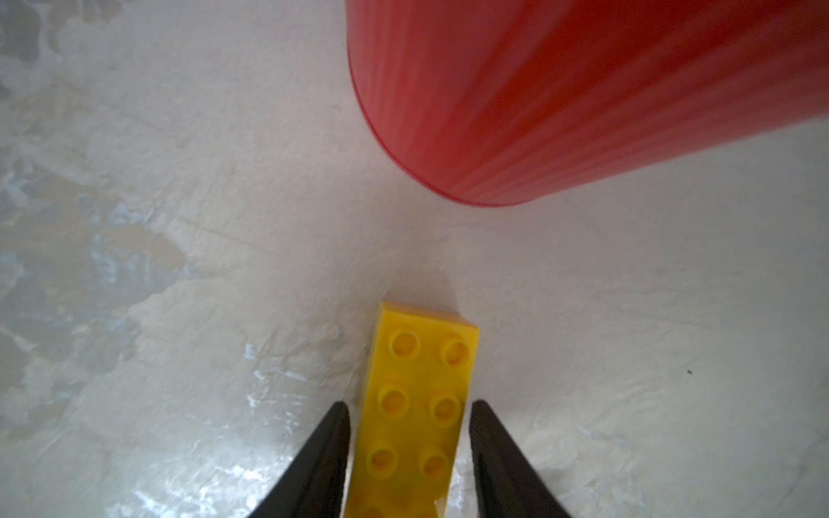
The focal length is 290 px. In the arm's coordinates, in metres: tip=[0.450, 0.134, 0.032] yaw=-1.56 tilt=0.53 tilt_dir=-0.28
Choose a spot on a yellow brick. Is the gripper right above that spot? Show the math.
Yellow brick: at (421, 358)
Where the gripper would land: (411, 422)
Offset right in the picture ≈ 0.002 m
Offset up in the picture ≈ 0.020 m
Picture right, in the arm's axes = (cos(yaw), sin(yaw)) = (cos(-1.56), sin(-1.56)) = (0.011, -1.000)
Picture up, in the arm's axes = (-sin(yaw), cos(yaw)) = (1.000, 0.011)
Move = offset right * picture right + offset up * picture up = 0.002 * (0.011, -1.000) + 0.020 * (1.000, 0.011) = (0.020, -0.002) m
Target = tip + move = (0.450, 0.134) + (0.020, -0.002) = (0.470, 0.132) m
Length of the move = sqrt(0.020^2 + (-0.002)^2) = 0.02010 m
Lined up (within 0.02 m)? 0.02010 >= 0.02, so no
